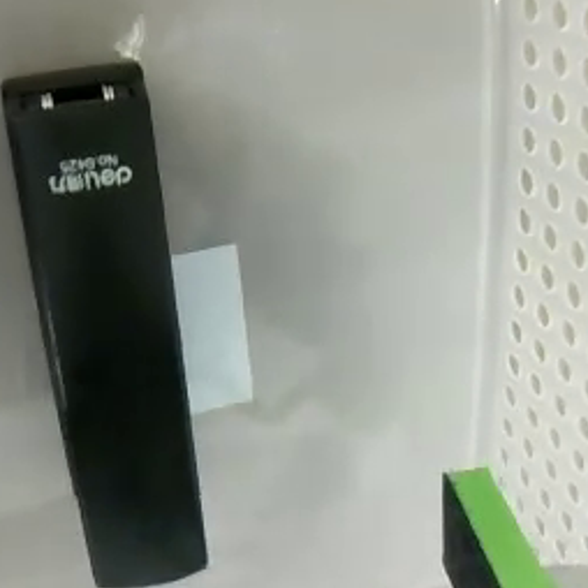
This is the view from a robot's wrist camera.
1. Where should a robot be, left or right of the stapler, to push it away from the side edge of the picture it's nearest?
left
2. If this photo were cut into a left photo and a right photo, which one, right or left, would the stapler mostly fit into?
left
